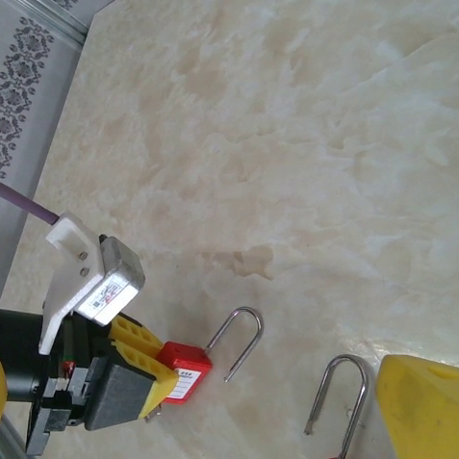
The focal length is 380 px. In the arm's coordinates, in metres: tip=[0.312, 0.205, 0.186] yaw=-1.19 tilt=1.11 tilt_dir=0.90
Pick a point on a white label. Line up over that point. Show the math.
White label: at (190, 376)
Spot straight below the gripper: (411, 392)
Gap right in the image ≈ -0.150 m
Gap up in the image ≈ 0.016 m
Image right, in the arm's axes = (cos(yaw), sin(yaw)) = (cos(-1.19), sin(-1.19)) = (0.372, -0.928)
Image up, in the arm's axes = (-sin(yaw), cos(yaw)) = (0.928, 0.372)
Move = gap right × image right + gap up × image up = -0.150 × (0.372, -0.928) + 0.016 × (0.928, 0.372) = (-0.041, 0.145) m
Target = tip + move = (0.312, 0.205) + (-0.041, 0.145) = (0.271, 0.350) m
Distance to move = √((-0.041)² + 0.145²) = 0.151 m
Lined up before moving (within 0.02 m)? 0.151 ≥ 0.02, so no
